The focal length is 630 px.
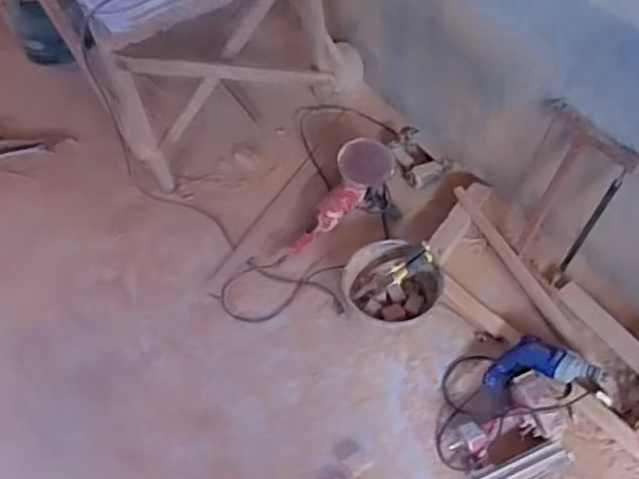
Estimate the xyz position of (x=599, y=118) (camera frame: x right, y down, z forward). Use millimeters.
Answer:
(656, -284, 1435)

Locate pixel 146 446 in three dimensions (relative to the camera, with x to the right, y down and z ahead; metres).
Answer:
(-0.409, 0.493, 1.523)

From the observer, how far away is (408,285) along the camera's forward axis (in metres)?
1.729

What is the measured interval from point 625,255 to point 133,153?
1452 millimetres

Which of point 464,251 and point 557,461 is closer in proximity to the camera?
point 557,461

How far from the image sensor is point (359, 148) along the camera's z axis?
1.951 m

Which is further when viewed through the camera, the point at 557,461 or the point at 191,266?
the point at 191,266

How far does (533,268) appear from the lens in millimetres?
1760

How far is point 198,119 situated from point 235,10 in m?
0.654

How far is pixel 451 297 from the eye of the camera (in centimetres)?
170.3

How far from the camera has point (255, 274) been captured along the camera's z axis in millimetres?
1849

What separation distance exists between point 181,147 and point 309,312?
0.725 metres

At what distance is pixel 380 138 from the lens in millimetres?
2036

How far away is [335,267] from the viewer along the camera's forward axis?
181.8cm

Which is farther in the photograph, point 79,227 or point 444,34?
point 79,227

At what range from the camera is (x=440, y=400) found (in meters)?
1.552

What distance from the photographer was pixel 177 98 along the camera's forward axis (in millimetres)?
2176

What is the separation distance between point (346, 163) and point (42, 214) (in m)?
0.951

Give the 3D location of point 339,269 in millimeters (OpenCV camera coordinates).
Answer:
(58, 86, 1804)

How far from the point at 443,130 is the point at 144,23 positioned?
952 mm

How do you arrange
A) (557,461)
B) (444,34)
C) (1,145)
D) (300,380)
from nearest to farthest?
(557,461) → (300,380) → (444,34) → (1,145)

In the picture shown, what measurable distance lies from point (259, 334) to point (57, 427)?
1.756 ft

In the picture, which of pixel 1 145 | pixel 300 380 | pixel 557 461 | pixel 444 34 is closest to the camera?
pixel 557 461
